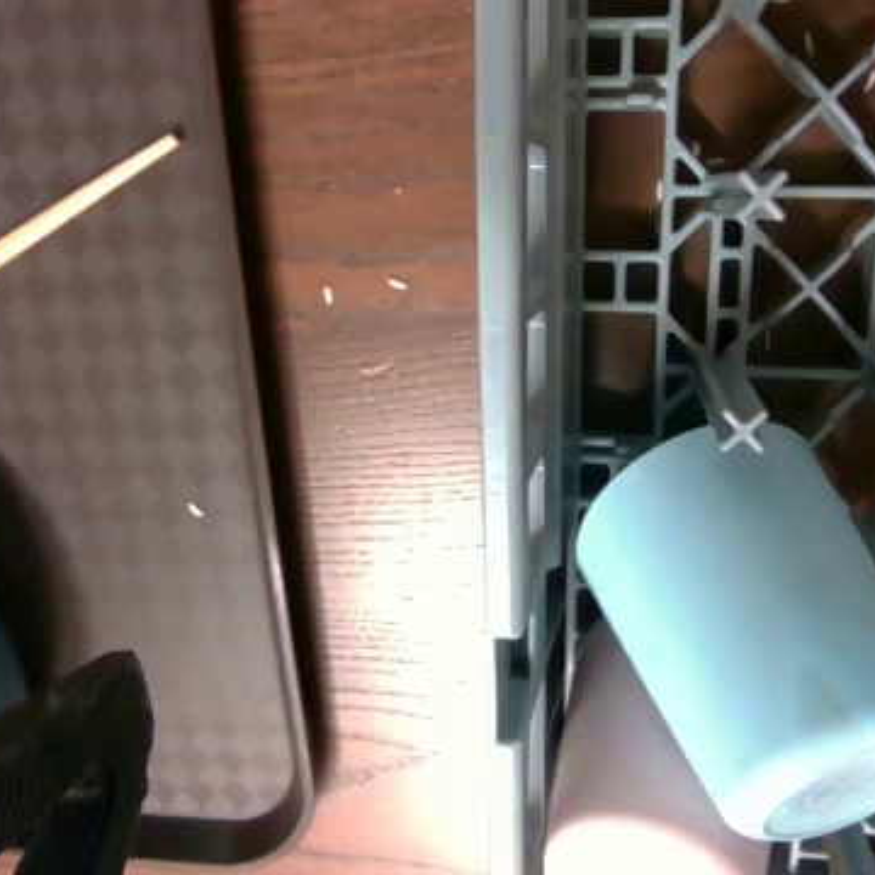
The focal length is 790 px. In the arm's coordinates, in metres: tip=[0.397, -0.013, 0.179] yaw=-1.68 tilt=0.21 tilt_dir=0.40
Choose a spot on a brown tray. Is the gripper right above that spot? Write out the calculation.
Brown tray: pixel (49, 424)
Going straight down, the gripper lands at: (599, 405)
Offset right in the image: about -0.213 m
Offset up in the image: about -0.014 m
Image right, in the arm's axes = (cos(yaw), sin(yaw)) = (cos(-1.68), sin(-1.68)) = (-0.109, -0.994)
Image up, in the arm's axes = (-sin(yaw), cos(yaw)) = (0.994, -0.109)
Move = offset right * image right + offset up * image up = -0.213 * (-0.109, -0.994) + (-0.014) * (0.994, -0.109) = (0.009, 0.213) m
New position = tip + move = (0.397, -0.013) + (0.009, 0.213) = (0.406, 0.200) m
Length of the move = sqrt(0.009^2 + 0.213^2) = 0.213 m
Lined up (within 0.02 m)? 0.213 >= 0.02, so no
